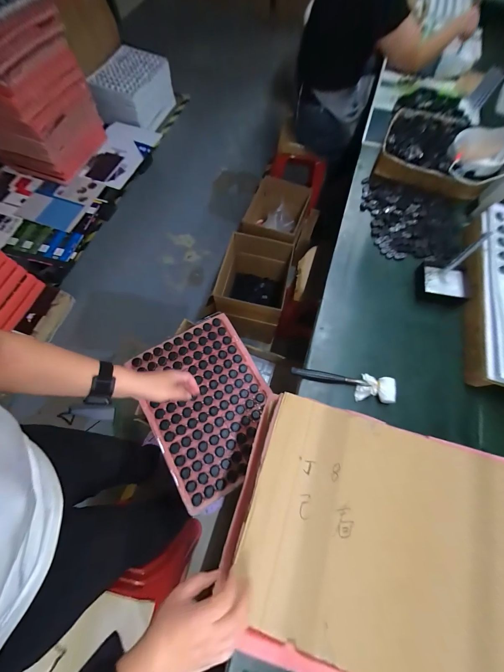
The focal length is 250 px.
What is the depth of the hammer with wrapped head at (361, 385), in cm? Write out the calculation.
Endpoints: (291, 374), (396, 386)
True size ≈ 24.9 cm
Size in pixels = sqrt((396 - 291)^2 + (386 - 374)^2) = 106 px
Depth = focal length * true size / size in pixels = 250 * 24.9 / 106 = 58.7 cm
